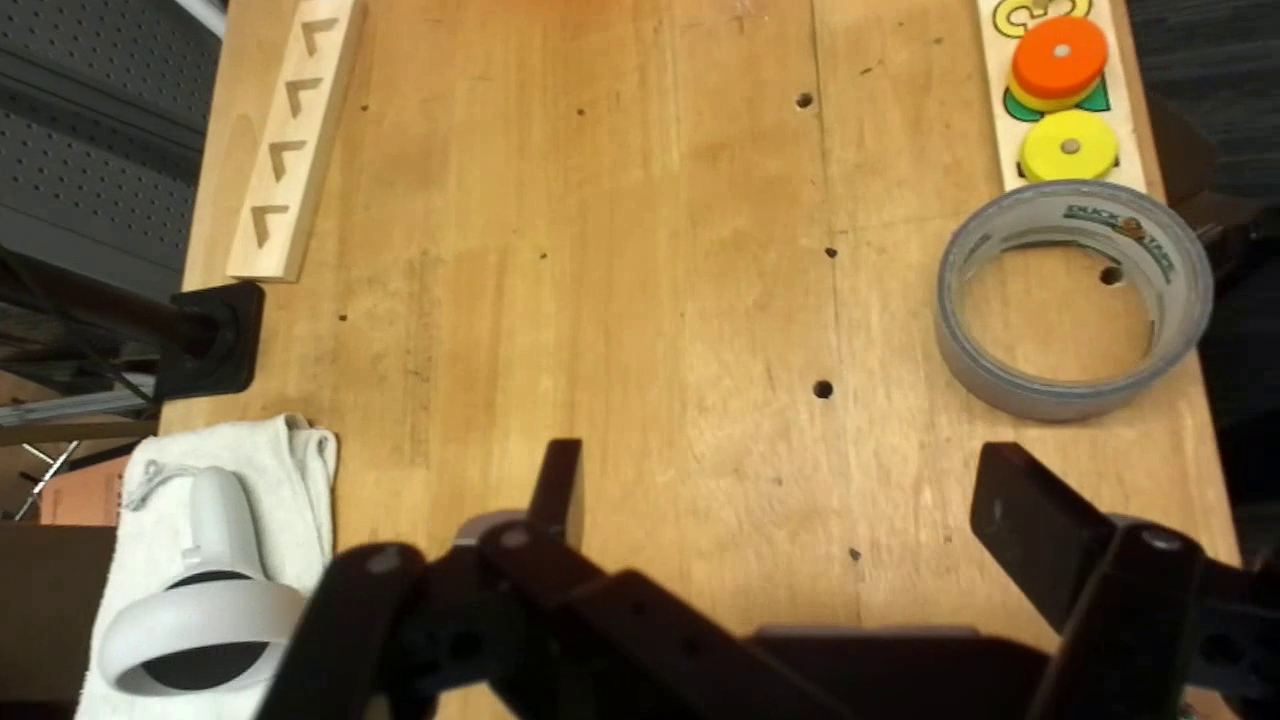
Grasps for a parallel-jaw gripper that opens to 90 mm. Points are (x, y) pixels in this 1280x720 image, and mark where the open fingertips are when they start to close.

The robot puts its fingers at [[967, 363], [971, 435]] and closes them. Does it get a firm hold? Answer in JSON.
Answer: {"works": false, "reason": "finger_hits_object"}

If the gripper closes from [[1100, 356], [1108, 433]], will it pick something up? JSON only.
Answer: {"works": true}

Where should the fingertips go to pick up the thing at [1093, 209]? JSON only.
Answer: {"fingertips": [[922, 261], [994, 285]]}

